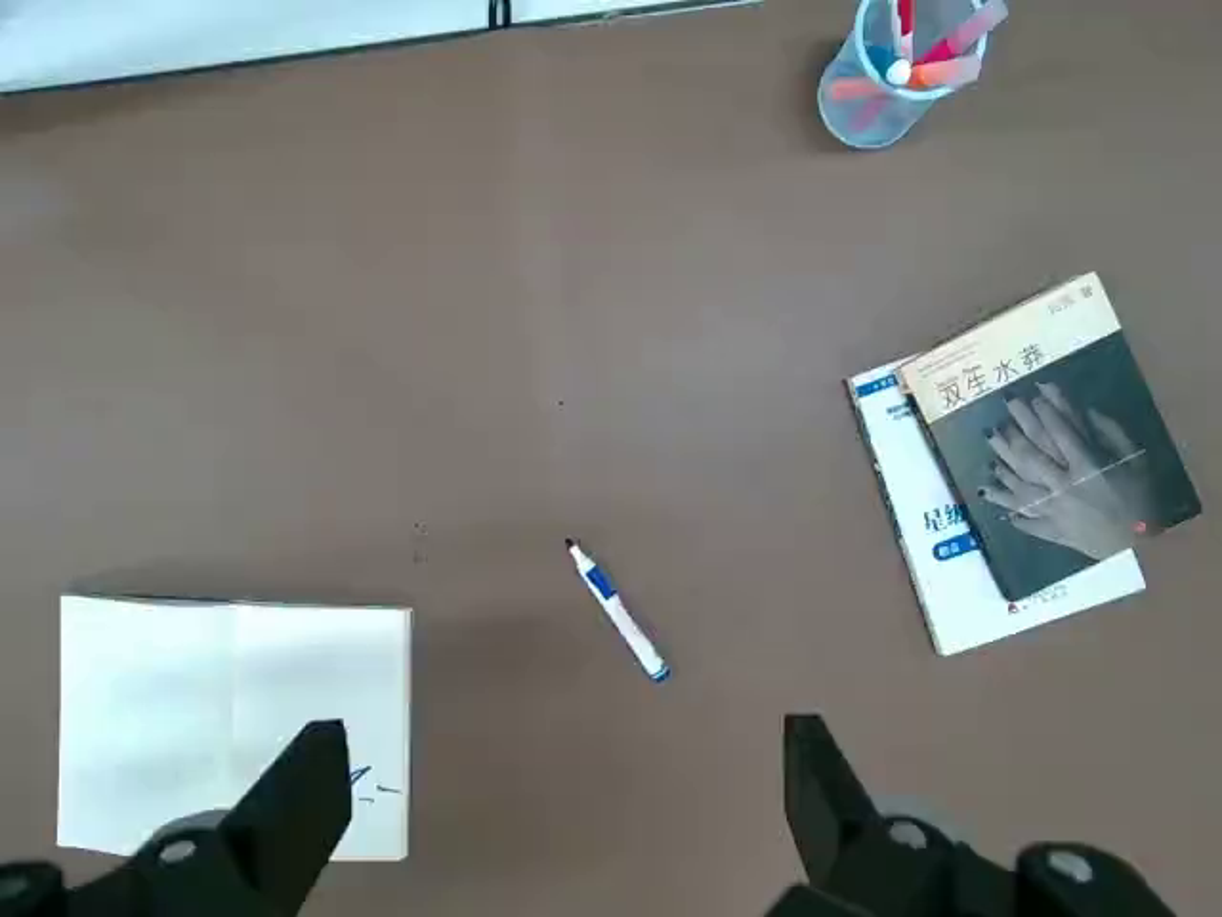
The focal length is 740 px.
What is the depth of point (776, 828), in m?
0.611
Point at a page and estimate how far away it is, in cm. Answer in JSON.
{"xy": [142, 667], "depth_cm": 60.0}
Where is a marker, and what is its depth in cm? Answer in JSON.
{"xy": [600, 583], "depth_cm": 59.6}
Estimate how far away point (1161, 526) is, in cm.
58.3
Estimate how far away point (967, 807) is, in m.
0.609
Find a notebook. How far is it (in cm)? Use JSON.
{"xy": [184, 696], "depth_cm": 59.9}
